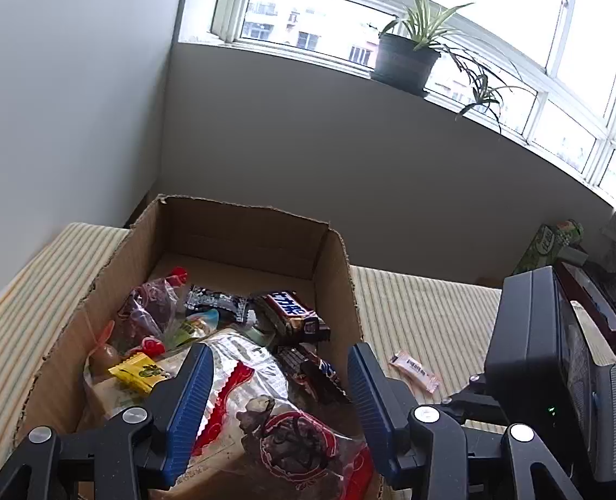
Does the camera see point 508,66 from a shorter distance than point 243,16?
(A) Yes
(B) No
B

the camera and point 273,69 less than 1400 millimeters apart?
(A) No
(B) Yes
B

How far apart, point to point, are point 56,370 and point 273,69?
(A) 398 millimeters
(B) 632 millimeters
B

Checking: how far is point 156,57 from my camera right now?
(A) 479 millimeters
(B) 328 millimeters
A

